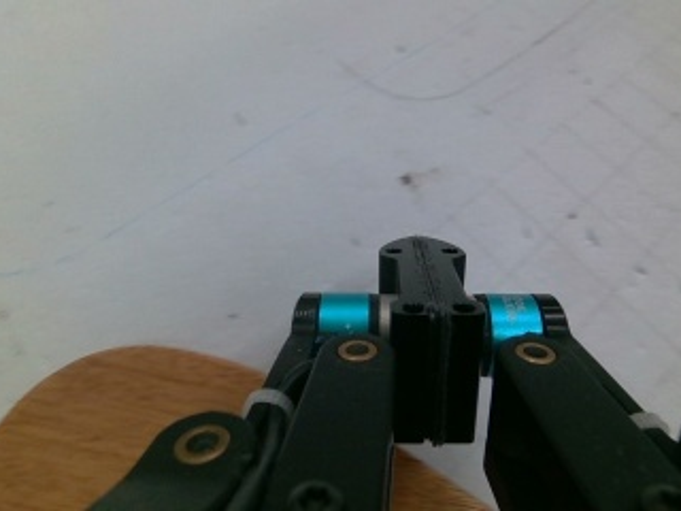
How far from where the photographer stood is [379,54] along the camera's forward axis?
6.62 inches

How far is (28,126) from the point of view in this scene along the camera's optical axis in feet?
0.484

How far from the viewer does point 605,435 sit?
4.7 centimetres

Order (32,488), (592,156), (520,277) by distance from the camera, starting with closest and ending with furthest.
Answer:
(32,488) < (520,277) < (592,156)

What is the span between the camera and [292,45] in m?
0.168

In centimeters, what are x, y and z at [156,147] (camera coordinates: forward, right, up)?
(14.6, -5.6, 3.3)

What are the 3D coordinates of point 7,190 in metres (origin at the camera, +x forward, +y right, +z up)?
(0.137, -0.094, 0.018)

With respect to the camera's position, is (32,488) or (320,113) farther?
(320,113)

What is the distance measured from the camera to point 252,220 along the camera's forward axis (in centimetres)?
13.5

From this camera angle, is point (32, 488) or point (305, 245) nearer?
point (32, 488)

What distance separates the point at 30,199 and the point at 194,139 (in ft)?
0.158

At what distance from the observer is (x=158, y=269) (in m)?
0.128

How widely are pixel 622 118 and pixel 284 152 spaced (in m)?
0.121

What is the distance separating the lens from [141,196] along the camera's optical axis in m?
0.138

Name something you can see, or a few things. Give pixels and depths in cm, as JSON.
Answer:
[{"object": "wooden blade", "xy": [81, 424], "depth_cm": 10.5}]

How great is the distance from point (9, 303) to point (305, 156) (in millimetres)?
88

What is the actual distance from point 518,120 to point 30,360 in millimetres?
160

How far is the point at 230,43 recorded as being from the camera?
0.549ft
